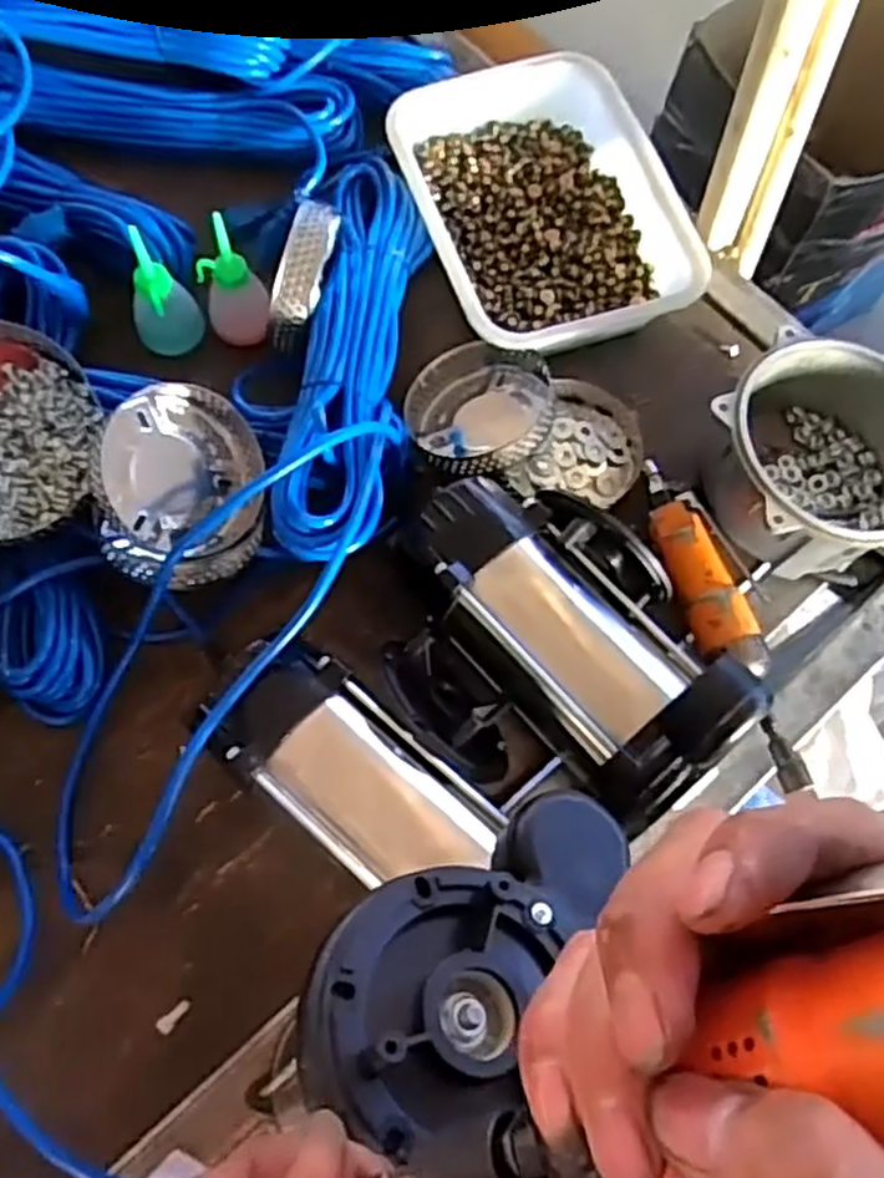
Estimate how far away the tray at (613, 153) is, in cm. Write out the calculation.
Opposite edges: (489, 68), (610, 339)
Actual size ≈ 23.2 cm
Size in the image = sqrt((610 - 489)^2 + (339 - 68)^2) = 297 px
Focal length ≈ 900 px
Depth = focal length * actual size / size in the image = 900 * 23.2 / 297 = 70.3 cm
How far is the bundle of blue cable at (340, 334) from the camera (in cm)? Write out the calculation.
Opposite edges: (383, 159), (312, 561)
Actual size ≈ 28.0 cm
Size in the image = sqrt((383 - 312)^2 + (561 - 159)^2) = 408 px
Depth = focal length * actual size / size in the image = 900 * 28.0 / 408 = 61.8 cm
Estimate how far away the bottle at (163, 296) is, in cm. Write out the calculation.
Opposite edges: (127, 231), (206, 327)
Actual size ≈ 9.0 cm
Size in the image = sqrt((206 - 127)^2 + (327 - 231)^2) = 124 px
Depth = focal length * actual size / size in the image = 900 * 9.0 / 124 = 65.3 cm
